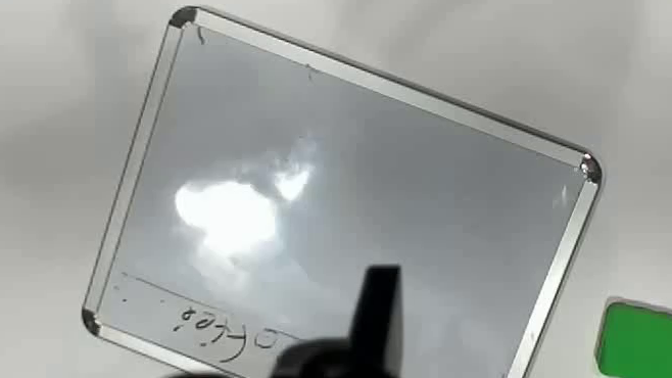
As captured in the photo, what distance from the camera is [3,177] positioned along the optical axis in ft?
2.200

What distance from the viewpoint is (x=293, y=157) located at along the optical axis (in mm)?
606

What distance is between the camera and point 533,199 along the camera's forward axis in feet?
1.847

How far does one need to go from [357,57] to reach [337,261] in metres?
0.161

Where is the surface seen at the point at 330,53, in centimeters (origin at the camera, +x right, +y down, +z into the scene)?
(-0.3, -10.5, 59.2)

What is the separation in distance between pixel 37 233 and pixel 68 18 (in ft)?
0.582

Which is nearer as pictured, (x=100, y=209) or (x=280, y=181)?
(x=280, y=181)

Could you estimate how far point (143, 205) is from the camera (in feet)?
2.101

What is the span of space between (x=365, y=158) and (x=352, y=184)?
0.074 feet

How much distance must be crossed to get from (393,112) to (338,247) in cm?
11.6

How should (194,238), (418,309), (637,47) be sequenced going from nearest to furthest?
(637,47) → (418,309) → (194,238)

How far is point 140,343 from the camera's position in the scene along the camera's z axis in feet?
2.144

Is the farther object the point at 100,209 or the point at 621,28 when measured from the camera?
the point at 100,209

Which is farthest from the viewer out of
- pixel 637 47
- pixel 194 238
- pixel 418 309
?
pixel 194 238

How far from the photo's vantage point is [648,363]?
53.9cm

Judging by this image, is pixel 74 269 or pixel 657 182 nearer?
pixel 657 182

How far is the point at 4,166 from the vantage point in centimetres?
66.9

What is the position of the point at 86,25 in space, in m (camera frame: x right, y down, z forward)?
(-0.194, -0.129, 0.639)

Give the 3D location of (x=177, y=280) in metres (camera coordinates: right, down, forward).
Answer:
(-0.127, 0.075, 0.640)

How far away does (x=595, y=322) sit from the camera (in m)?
0.563

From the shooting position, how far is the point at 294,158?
1.986 ft

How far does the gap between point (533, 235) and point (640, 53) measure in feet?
0.524

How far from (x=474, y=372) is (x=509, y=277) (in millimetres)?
82
